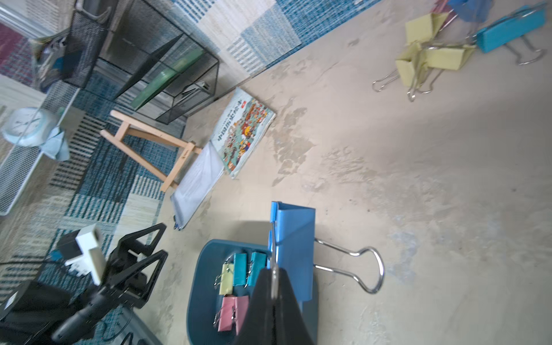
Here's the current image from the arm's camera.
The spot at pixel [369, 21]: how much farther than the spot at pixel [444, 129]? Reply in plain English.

Roughly 135 mm farther from the camera.

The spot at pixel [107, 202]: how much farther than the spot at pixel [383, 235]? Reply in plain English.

Roughly 439 mm farther from the camera.

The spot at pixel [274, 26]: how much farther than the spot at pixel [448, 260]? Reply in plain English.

Roughly 284 mm farther from the camera.

